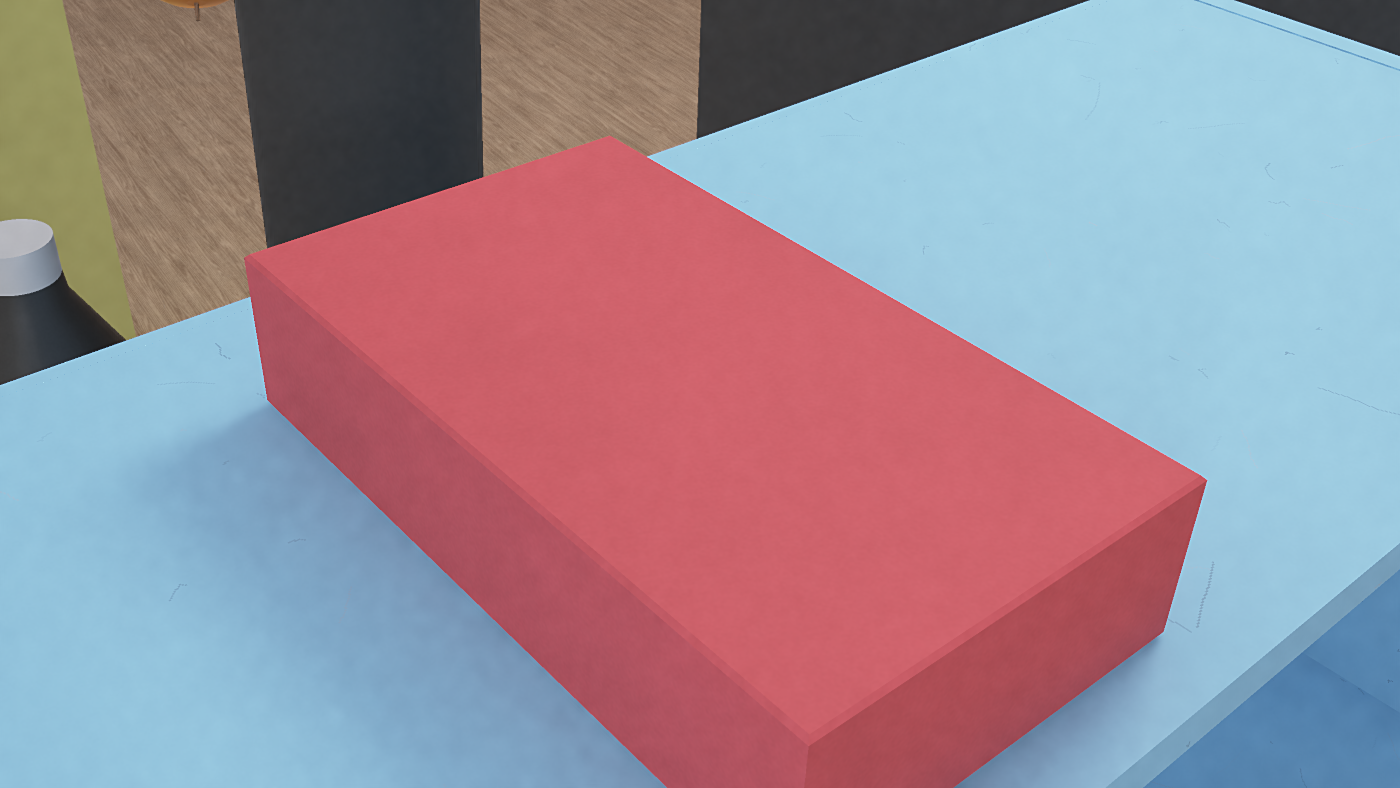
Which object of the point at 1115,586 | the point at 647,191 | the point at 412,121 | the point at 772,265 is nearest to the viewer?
the point at 1115,586

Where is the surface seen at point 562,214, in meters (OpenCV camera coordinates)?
(-0.026, -0.033, 0.280)

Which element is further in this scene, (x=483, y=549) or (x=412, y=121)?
(x=412, y=121)

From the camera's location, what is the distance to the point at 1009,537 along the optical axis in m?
0.209

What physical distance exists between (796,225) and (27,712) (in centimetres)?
19.5

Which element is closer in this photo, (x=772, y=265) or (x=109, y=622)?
(x=109, y=622)

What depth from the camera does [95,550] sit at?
249mm

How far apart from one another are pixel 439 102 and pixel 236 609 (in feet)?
1.034

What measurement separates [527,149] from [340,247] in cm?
264.7

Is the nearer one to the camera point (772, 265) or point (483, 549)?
point (483, 549)

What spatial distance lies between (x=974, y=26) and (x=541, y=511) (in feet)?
2.034

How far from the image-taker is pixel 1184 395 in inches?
11.64

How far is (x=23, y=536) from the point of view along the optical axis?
251 millimetres

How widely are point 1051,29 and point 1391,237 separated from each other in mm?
135

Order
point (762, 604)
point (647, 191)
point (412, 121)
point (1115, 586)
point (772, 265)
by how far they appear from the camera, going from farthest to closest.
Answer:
point (412, 121), point (647, 191), point (772, 265), point (1115, 586), point (762, 604)

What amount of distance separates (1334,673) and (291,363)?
0.407 metres

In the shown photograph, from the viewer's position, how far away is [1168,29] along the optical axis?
0.454m

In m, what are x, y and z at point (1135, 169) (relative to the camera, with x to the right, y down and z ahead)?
(0.109, -0.056, 0.376)

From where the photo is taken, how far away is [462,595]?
24.3cm

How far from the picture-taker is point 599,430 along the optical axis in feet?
0.741

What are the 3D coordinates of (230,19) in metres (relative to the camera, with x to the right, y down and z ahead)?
(-1.040, -0.830, 3.342)

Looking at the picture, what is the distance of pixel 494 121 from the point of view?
9.711 feet

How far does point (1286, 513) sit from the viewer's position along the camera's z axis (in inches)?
10.49
